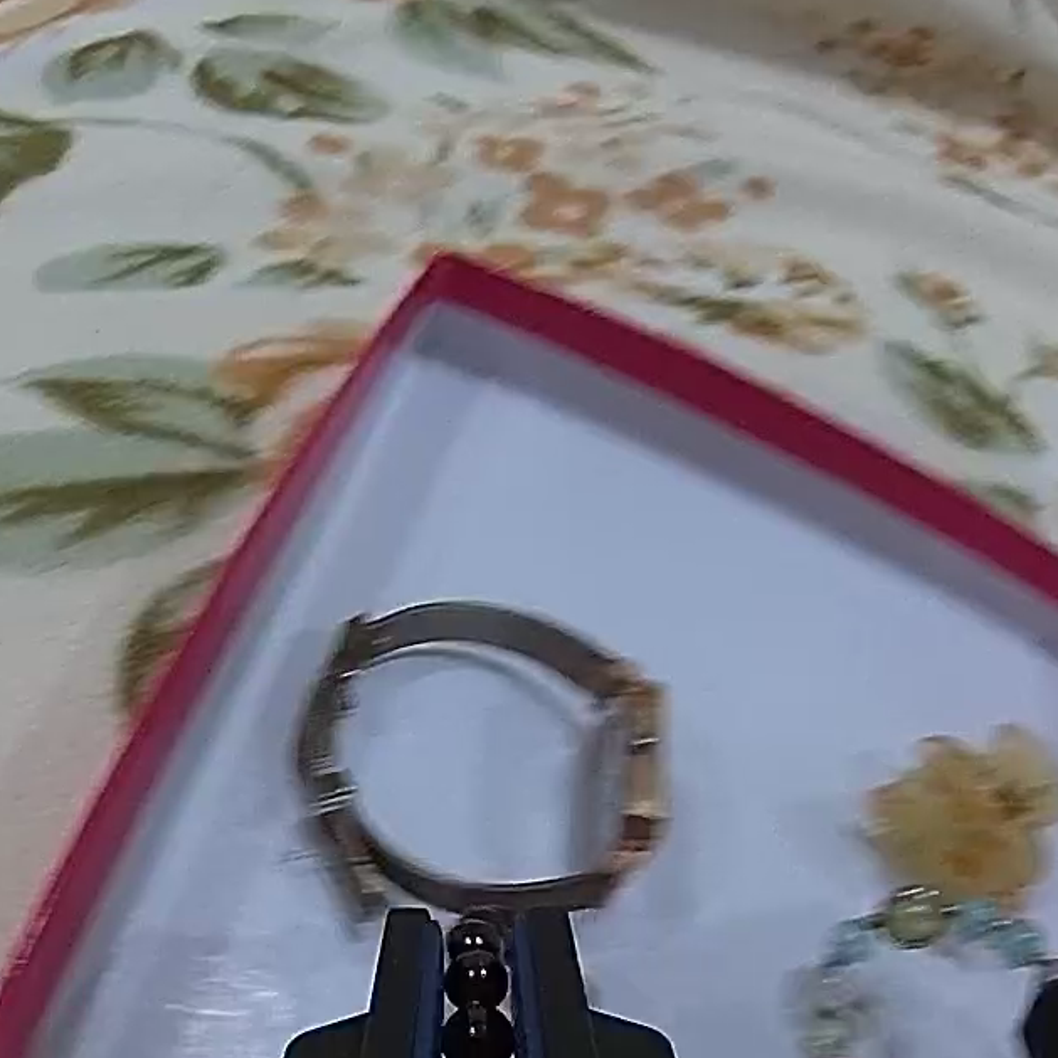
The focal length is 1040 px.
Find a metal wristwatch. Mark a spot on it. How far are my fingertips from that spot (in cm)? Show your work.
Where the fingertips would meet: pixel (475, 948), depth ≈ 13.1 cm
Metal wristwatch: pixel (631, 705), depth ≈ 17.3 cm
Forward = object depth - fingertip depth = 17.3 - 13.1 = 4.2 cm
Right of the fingertips ≈ 2.6 cm
Down from the fingertips ≈ -3.0 cm
Distance = √(forward² + right² + down²) = √(4.2² + 2.6² + (-3.0)²) = 5.8 cm
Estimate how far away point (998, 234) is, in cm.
38.1
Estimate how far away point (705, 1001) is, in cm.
17.0
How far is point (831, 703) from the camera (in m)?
0.218
